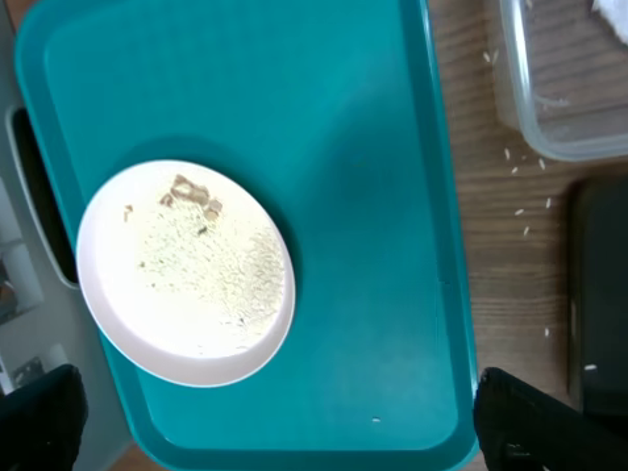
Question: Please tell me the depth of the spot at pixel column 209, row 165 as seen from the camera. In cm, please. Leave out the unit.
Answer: 32.1

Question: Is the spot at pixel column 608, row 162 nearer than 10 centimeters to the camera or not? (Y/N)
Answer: N

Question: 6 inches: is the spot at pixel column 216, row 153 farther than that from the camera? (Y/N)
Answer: Y

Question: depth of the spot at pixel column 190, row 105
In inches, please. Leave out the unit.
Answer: 12.3

